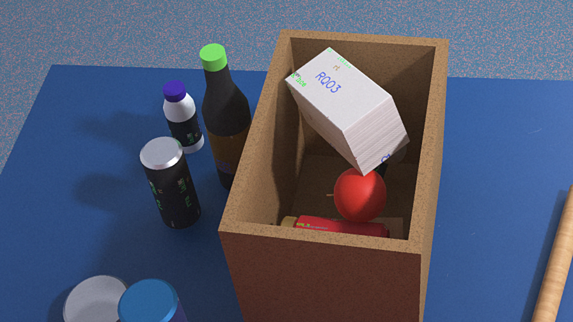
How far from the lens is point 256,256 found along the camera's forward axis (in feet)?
2.805

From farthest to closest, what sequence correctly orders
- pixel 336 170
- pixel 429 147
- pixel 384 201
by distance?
pixel 336 170, pixel 384 201, pixel 429 147

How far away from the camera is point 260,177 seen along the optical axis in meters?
0.926

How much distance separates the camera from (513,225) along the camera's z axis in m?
1.062

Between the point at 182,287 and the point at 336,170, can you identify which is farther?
the point at 336,170

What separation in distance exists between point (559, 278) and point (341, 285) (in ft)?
0.936

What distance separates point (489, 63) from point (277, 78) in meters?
1.679

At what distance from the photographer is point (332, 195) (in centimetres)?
95.4

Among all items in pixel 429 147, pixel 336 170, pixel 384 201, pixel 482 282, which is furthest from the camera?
pixel 336 170

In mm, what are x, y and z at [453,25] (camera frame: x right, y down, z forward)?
(522, -426, 2635)

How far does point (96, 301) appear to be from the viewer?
101.3 cm

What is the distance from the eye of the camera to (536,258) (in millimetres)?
1028

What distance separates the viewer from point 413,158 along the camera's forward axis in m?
1.130

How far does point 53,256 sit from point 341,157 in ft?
1.339

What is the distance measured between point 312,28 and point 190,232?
1.683m

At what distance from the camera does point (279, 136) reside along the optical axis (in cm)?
100.0

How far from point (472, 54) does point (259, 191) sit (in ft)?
5.765

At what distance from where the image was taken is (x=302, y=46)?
1013 millimetres

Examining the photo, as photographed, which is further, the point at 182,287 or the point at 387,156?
the point at 182,287

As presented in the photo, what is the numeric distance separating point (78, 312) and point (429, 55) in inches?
20.32

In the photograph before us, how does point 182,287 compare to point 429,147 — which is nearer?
point 429,147

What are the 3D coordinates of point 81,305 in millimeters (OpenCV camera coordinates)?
(-247, 174, 1012)

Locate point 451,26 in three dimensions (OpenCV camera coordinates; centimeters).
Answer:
(51.7, -42.1, 263.2)
